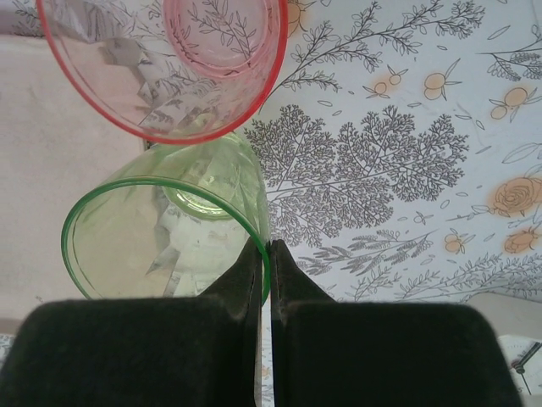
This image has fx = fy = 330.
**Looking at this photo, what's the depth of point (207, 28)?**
188mm

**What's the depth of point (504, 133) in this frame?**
202mm

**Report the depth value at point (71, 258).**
132mm

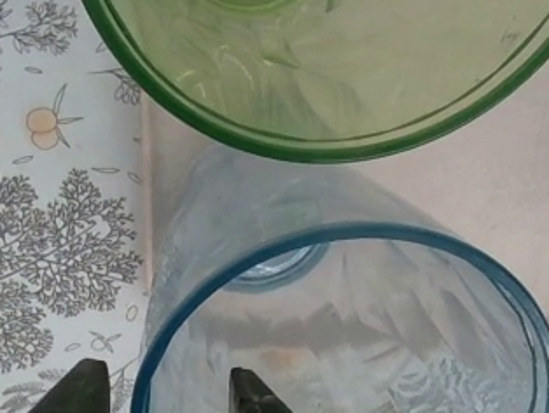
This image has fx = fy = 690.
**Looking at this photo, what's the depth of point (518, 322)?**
140mm

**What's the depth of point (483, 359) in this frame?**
151mm

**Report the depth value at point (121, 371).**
280mm

